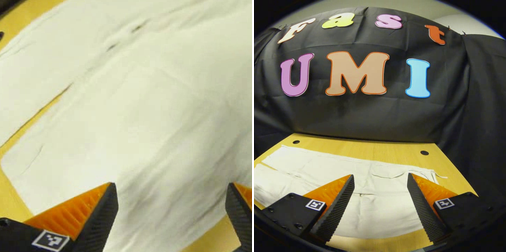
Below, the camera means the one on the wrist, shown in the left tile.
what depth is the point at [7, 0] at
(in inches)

15.3 in

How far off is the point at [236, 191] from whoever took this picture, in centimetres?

12.6 cm

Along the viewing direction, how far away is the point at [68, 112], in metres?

0.270 m

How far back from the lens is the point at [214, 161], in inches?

7.9 in

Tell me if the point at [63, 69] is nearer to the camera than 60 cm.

Yes

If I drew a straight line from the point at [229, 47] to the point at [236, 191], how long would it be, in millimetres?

204 mm

